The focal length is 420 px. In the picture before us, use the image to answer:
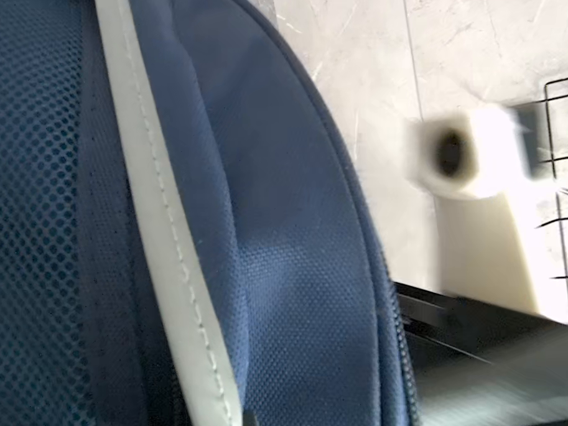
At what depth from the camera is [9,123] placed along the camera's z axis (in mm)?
78

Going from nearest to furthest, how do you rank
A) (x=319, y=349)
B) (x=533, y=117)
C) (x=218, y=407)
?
(x=218, y=407) < (x=319, y=349) < (x=533, y=117)

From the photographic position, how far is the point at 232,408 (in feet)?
0.246

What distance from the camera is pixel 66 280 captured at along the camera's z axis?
0.077 meters

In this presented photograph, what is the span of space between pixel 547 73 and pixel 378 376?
0.643 meters

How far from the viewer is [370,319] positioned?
103mm

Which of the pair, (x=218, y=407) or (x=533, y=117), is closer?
(x=218, y=407)

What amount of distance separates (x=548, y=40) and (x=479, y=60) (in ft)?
0.258

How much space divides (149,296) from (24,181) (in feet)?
0.109

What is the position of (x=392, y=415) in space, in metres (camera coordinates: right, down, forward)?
(0.024, 0.043, 0.099)

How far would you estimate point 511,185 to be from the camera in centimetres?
16.6

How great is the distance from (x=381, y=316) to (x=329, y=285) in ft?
0.045

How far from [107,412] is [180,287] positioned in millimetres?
27

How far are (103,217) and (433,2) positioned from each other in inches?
26.49

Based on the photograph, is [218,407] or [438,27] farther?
[438,27]

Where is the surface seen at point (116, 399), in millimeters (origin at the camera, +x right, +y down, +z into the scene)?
(-33, 34, 78)

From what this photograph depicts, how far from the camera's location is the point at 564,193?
0.637 m

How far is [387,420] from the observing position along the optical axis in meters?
0.099

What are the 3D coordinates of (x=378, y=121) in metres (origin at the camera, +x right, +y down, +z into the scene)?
(0.147, -0.139, 0.703)

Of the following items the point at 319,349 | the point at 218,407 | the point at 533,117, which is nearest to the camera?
the point at 218,407

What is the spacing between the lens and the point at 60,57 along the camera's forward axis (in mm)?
89

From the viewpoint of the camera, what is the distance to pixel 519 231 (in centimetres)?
16.1

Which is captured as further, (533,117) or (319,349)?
(533,117)
